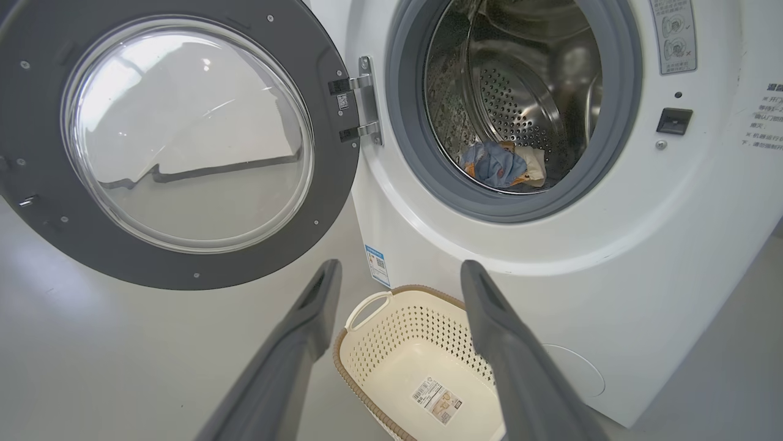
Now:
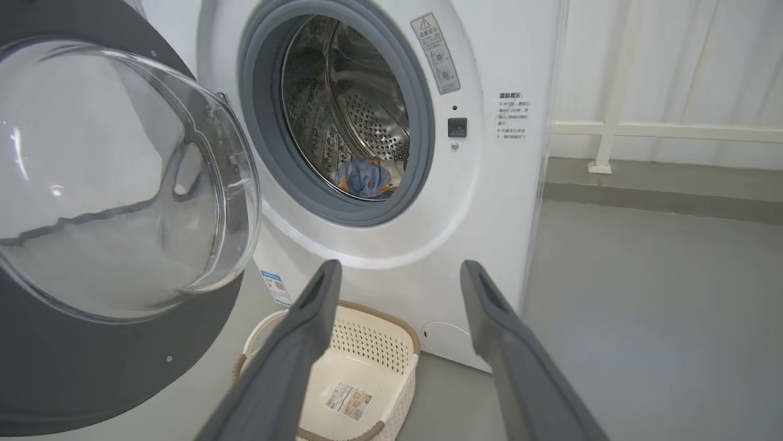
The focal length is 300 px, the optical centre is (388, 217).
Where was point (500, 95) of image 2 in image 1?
[769, 87]
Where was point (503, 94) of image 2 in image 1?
[773, 85]
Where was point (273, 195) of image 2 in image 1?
[396, 171]
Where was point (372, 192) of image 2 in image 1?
[501, 182]
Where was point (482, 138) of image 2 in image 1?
[712, 140]
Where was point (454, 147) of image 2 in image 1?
[660, 146]
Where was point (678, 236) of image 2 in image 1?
out of view
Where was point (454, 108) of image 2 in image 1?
[677, 95]
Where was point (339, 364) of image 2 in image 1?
[430, 358]
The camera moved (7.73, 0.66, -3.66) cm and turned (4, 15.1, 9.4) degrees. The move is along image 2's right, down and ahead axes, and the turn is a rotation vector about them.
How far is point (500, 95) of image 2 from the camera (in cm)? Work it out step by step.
Match in image 1: (769, 87)
Lens distortion: too large to triangulate
Estimated depth ≈ 28.6 cm
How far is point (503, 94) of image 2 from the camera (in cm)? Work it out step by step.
Match in image 1: (773, 85)
Lens distortion: too large to triangulate
Estimated depth ≈ 28.4 cm
